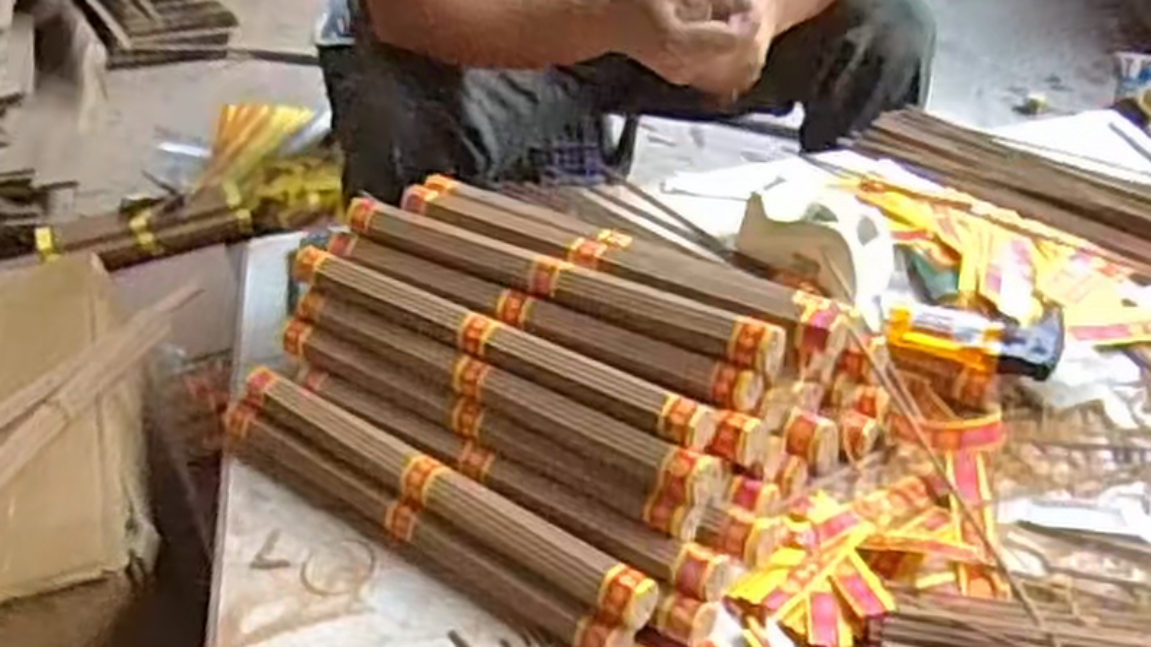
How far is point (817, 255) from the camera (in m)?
0.834
